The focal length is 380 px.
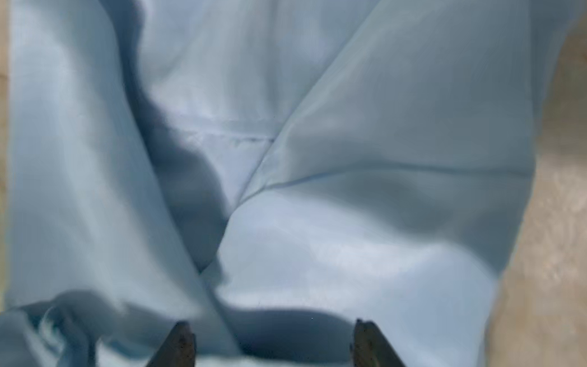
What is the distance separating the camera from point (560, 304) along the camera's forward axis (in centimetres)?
14.6

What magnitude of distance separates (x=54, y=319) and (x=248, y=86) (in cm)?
13.6

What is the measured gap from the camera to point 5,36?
0.742 ft

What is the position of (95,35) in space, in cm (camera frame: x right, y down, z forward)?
(-8.4, -5.9, 14.9)

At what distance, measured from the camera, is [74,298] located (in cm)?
17.7

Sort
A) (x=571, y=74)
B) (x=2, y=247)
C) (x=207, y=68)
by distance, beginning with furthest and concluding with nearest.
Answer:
(x=2, y=247) > (x=207, y=68) > (x=571, y=74)

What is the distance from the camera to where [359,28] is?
0.127m

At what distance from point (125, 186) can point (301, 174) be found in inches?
2.98

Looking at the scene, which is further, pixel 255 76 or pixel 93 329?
pixel 93 329

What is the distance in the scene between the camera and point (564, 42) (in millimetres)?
131

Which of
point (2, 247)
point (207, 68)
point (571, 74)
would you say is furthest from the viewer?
point (2, 247)

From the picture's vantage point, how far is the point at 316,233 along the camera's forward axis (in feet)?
0.447

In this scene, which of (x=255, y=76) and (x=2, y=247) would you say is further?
(x=2, y=247)

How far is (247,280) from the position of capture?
150mm

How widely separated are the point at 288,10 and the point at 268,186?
0.067 metres

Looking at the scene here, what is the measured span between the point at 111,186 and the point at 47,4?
0.075 m

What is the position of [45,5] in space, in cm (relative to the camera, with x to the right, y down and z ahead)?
(-10.3, -6.9, 14.2)

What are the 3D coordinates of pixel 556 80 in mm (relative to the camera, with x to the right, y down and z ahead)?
(91, -34, 134)

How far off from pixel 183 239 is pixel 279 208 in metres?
0.062

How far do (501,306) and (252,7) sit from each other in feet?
0.475

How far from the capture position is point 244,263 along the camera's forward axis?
0.149 meters

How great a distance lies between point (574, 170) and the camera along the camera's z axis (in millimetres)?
138
